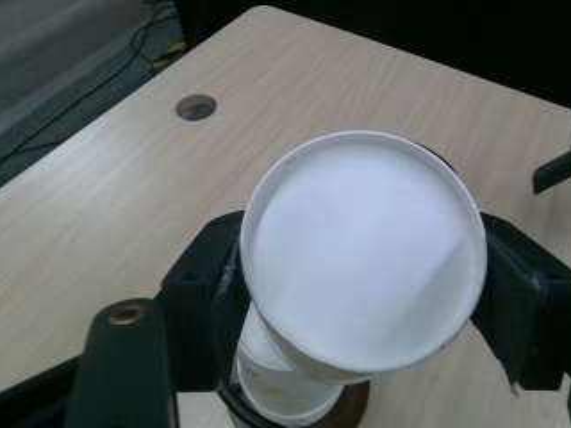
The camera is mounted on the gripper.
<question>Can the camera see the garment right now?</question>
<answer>nope</answer>
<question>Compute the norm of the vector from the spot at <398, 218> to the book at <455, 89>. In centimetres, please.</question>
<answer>book not found</answer>
